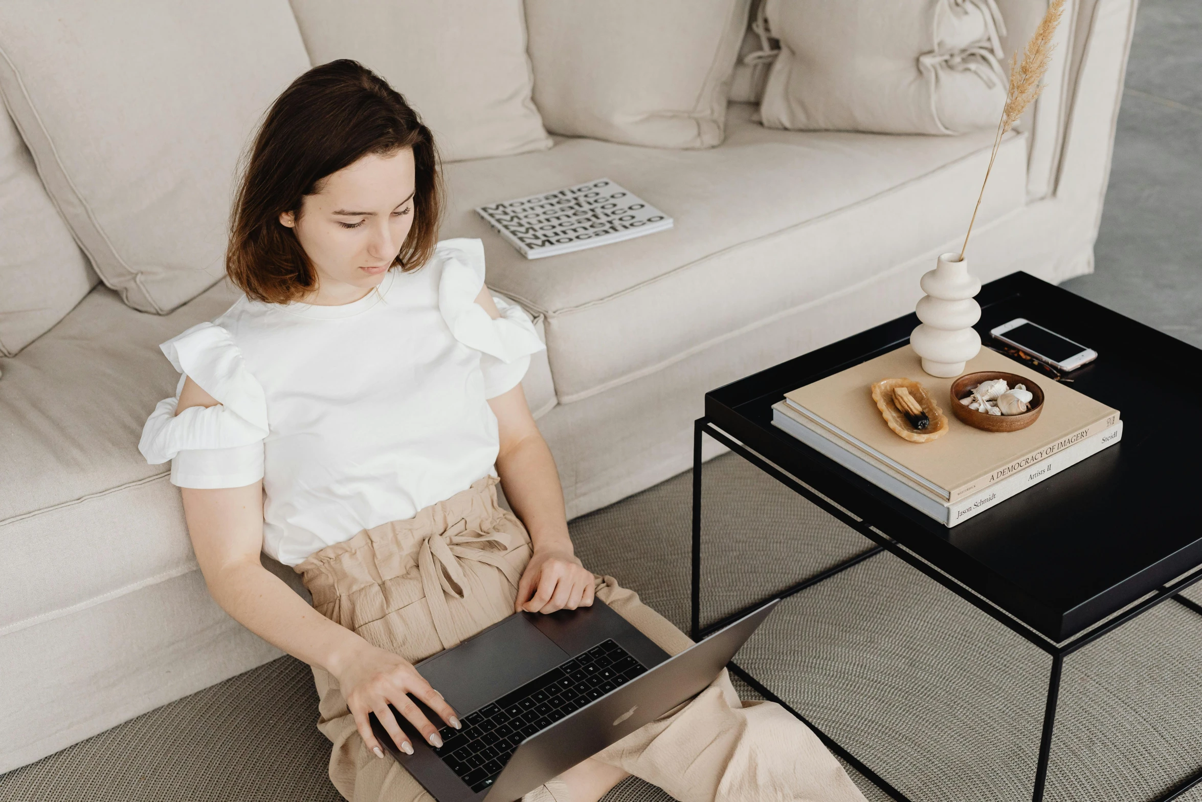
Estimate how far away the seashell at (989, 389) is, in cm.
128.5
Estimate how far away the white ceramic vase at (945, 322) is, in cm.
133.0
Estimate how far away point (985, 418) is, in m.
1.263
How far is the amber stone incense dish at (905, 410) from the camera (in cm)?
128.3
